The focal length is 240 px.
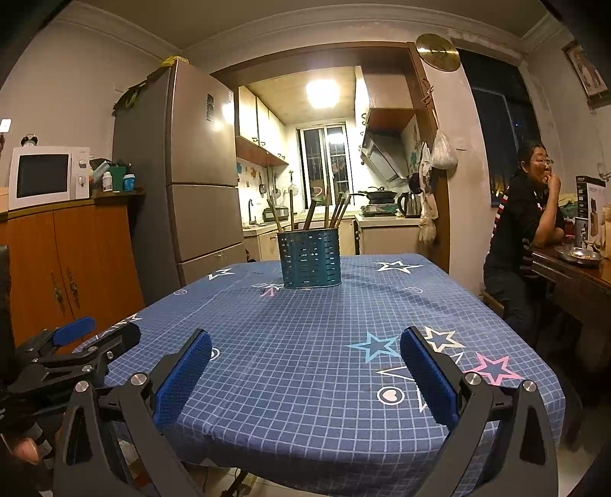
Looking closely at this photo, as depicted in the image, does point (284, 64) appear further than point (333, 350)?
Yes

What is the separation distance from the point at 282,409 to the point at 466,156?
1.635 m

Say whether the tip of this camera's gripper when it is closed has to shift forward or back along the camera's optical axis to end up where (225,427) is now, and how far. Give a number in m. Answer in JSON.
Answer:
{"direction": "forward", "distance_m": 0.044}

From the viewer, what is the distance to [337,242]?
1.850 feet

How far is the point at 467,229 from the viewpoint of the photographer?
1.239 m

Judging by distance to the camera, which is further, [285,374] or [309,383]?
[285,374]

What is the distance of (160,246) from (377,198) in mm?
1931

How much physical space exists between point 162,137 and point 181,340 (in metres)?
0.958

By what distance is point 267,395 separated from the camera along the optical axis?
0.222 meters

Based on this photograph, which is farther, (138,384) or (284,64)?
(284,64)

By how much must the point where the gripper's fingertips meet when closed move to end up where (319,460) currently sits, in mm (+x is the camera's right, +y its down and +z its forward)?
(12, 127, 11)

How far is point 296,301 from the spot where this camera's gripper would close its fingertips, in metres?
0.366

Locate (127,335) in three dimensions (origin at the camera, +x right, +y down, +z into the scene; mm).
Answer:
(-129, 55, 129)

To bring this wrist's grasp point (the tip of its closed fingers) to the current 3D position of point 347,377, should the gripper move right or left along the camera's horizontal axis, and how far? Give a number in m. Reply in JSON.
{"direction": "right", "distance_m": 0.048}

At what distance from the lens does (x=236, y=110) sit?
5.929 ft

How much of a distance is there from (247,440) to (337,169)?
374.6 centimetres

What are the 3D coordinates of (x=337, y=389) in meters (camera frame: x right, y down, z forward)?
(0.036, 0.137, 0.223)

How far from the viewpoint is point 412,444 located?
0.133 m

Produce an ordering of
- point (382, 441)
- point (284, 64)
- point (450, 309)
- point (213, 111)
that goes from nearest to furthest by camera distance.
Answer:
point (382, 441) < point (450, 309) < point (213, 111) < point (284, 64)

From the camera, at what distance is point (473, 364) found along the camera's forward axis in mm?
206

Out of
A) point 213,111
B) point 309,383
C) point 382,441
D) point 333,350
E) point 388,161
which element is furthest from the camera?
point 388,161

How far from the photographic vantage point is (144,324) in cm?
41.1

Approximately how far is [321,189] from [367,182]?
2.420ft

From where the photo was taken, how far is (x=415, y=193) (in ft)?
4.659

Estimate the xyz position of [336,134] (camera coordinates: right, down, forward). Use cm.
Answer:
(51.1, -199.7, 333.0)

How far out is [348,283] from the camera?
0.569 metres

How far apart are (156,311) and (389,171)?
2.539m
